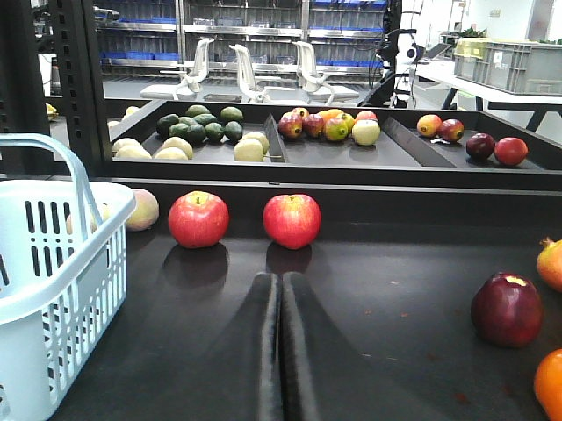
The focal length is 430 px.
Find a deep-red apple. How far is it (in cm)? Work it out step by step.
Location: (291, 215)
Opposite edges: (262, 221), (320, 221)
Size in pixels = 320 − 262 = 58 px
Actual size ≈ 9.5 cm
Distance = focal length × actual size ÷ size in pixels = 430 × 9.5 ÷ 58 = 70.4 cm
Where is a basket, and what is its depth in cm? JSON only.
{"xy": [63, 288], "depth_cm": 36.4}
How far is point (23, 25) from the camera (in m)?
0.78
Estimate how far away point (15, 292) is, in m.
0.58
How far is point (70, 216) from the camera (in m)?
0.57
